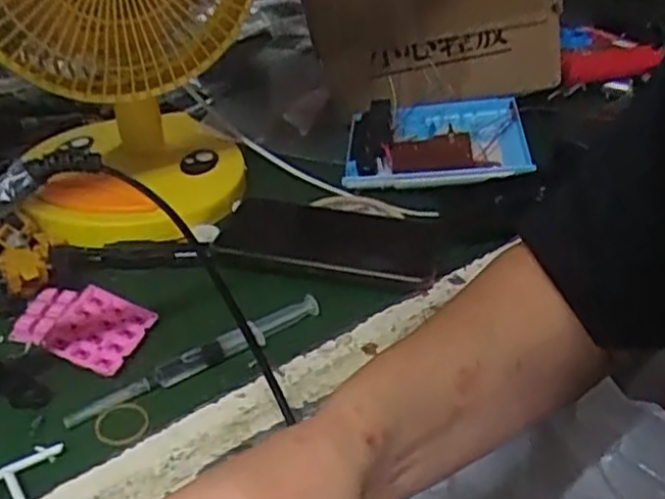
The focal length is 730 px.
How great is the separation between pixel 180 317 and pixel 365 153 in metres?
0.262

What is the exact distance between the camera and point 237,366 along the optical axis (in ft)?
1.569

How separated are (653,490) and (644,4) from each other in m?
0.825

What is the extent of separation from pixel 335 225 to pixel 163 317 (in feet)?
0.529

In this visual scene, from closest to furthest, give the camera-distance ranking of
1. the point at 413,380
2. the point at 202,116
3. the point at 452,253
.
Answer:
1. the point at 413,380
2. the point at 452,253
3. the point at 202,116

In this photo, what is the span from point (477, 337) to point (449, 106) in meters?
0.424

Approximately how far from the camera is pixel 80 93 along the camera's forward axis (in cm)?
54.4

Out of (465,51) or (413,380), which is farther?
(465,51)

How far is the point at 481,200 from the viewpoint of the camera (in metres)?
0.618

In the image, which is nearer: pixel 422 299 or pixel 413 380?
pixel 413 380

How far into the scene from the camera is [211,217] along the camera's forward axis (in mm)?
629

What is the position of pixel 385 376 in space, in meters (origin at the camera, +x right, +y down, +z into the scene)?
(0.023, 0.056, 0.320)

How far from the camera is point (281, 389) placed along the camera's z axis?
0.447 metres

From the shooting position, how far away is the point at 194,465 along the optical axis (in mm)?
400

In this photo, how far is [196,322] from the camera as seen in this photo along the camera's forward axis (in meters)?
0.516

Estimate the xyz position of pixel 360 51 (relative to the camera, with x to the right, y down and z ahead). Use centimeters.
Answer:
(3.1, -22.3, 82.3)

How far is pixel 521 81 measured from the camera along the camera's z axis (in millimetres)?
715

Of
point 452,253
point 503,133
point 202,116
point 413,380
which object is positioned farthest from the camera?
point 202,116

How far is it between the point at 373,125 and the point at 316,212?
0.150 m

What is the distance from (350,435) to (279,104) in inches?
25.09

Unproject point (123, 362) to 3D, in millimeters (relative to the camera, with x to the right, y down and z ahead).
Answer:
(-134, 72, 473)

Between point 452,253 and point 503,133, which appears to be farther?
point 503,133

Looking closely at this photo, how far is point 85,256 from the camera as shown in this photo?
0.571 m
